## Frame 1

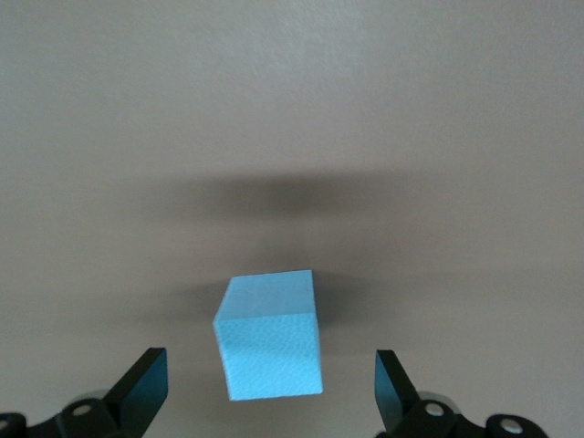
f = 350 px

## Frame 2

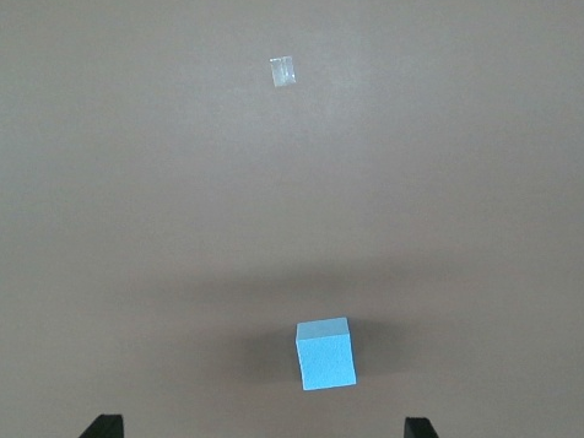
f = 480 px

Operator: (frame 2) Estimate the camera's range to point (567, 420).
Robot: 57.8 centimeters
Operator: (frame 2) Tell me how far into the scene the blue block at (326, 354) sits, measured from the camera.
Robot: 51.2 centimeters
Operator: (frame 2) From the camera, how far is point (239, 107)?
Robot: 53.6 centimeters
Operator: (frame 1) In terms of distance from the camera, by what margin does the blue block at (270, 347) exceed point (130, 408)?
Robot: 8.2 centimeters
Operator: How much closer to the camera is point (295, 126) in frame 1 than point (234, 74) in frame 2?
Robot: 30.7 centimeters
